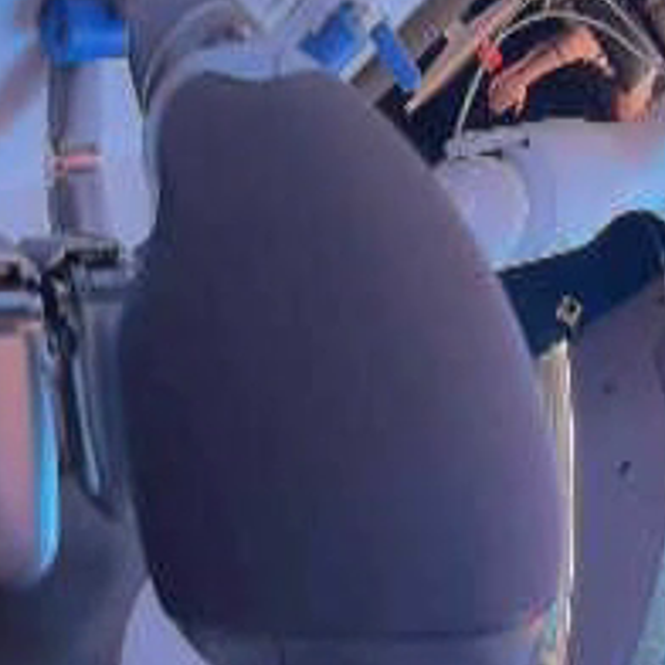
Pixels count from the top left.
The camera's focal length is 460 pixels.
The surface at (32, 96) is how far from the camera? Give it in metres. 0.100m
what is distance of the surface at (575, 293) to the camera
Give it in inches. 120.3in
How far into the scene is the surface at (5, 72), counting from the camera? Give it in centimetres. 8.5cm
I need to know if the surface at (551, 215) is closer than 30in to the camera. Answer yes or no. yes
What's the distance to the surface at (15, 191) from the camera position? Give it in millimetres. 132mm
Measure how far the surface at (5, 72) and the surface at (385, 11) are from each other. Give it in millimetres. 268mm
